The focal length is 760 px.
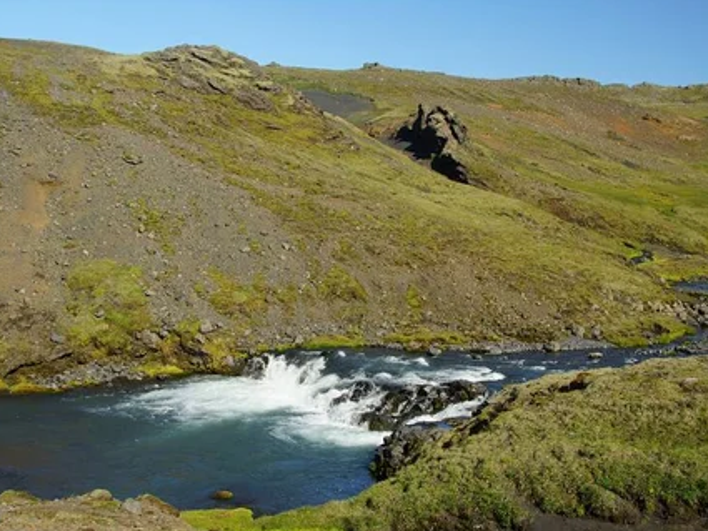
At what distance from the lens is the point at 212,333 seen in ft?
204

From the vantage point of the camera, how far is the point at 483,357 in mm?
63545

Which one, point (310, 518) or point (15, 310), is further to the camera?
point (15, 310)

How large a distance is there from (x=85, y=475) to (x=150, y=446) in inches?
179

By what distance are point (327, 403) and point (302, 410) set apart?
5.79 ft

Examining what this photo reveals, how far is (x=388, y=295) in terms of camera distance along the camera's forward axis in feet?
234

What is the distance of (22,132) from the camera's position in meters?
78.2

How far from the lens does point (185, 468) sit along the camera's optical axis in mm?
41591

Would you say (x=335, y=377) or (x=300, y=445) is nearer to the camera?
(x=300, y=445)

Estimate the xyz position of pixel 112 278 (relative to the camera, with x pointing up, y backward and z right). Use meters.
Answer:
(-1.13, -63.93, -19.92)

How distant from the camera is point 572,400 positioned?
38642 mm

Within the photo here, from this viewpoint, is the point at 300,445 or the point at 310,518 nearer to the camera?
the point at 310,518

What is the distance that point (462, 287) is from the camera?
73.9 m

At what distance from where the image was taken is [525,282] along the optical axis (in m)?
75.5

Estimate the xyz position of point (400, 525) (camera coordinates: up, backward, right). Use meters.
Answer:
(-10.85, -31.43, 1.95)

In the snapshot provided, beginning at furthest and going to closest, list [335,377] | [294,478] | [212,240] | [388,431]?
[212,240], [335,377], [388,431], [294,478]

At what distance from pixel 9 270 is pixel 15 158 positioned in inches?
649

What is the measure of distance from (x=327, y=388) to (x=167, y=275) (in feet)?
66.2

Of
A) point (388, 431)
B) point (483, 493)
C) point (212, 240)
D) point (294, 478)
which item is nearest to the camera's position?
point (483, 493)

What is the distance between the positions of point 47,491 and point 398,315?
37.0 metres

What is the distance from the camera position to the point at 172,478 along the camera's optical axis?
40258mm

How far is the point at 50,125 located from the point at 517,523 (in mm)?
68693

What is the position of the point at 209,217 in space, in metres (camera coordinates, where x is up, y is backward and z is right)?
(4.66, -74.83, -14.02)
